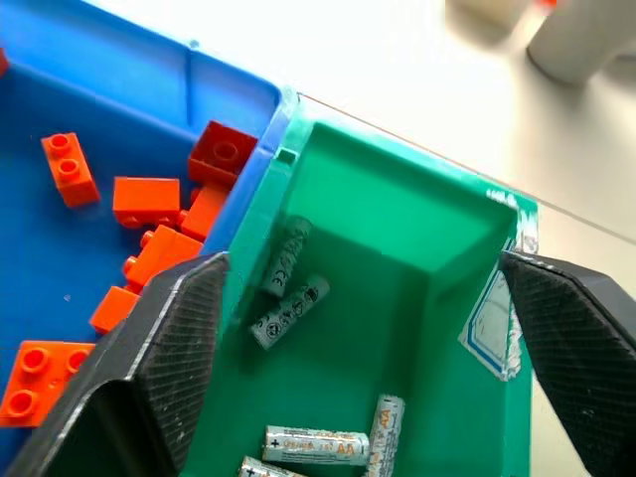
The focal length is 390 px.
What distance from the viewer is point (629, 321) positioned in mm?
62

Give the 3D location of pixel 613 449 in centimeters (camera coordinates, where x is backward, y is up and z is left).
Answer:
(-6.3, -3.4, -4.8)

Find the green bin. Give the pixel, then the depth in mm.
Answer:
(447, 200), 177 mm

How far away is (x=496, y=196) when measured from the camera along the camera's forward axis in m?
0.168

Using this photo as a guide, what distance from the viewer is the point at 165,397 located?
6.2cm

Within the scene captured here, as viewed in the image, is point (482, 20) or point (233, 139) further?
point (482, 20)

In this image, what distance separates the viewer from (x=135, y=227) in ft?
0.646

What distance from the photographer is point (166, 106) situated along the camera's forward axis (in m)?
0.215

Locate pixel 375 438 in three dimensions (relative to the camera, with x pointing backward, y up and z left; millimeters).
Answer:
(-181, -94, -29)

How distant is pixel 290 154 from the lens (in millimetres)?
162

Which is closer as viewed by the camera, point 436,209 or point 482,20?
point 436,209

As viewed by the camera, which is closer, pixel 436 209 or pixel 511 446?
pixel 511 446

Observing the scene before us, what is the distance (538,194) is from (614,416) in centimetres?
26.5

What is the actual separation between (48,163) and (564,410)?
0.237 meters

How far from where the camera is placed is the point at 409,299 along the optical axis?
22.0cm

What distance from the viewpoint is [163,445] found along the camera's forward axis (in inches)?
2.43

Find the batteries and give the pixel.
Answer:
(315,445)

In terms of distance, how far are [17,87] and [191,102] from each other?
0.100 m

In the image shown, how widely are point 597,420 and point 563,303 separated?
0.020 m
